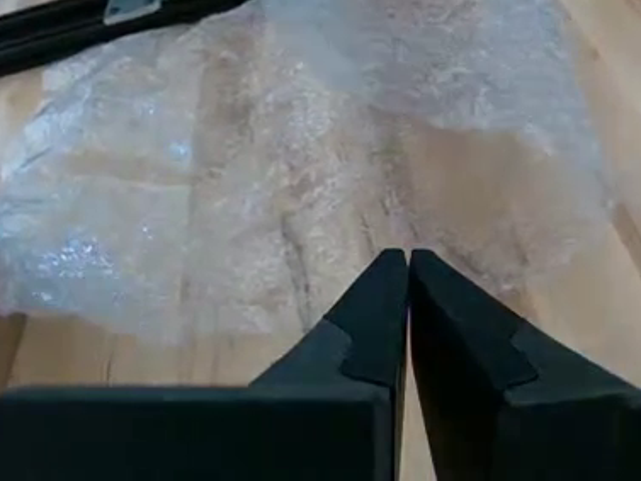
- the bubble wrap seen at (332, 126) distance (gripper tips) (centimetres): 25.5
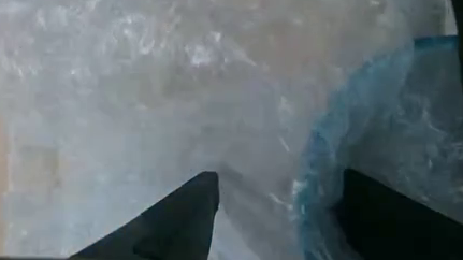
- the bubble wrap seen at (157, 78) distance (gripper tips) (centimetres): 6.8
